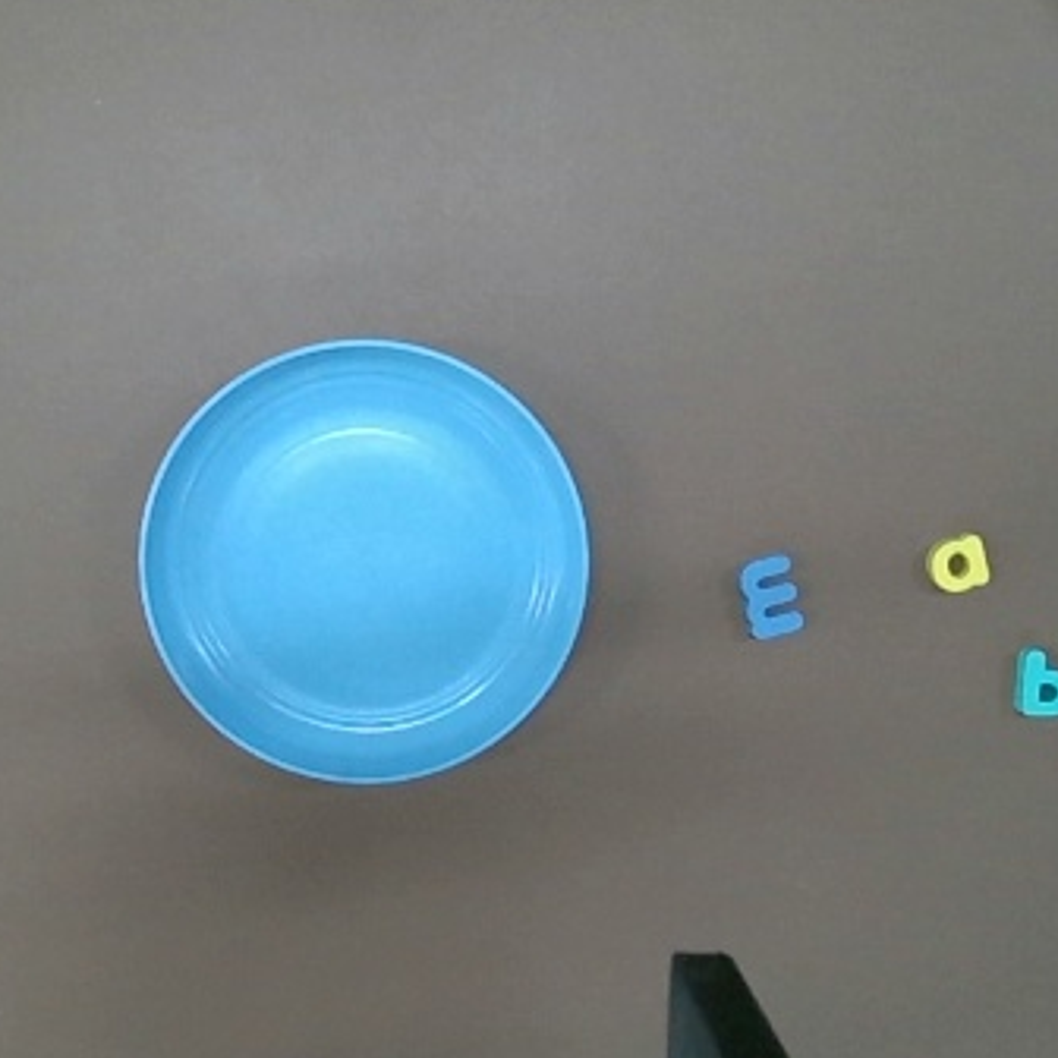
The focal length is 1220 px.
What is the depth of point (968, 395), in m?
0.555
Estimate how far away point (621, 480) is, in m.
0.558
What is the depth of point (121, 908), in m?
0.578
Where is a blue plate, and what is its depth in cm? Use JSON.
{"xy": [363, 521], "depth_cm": 55.2}
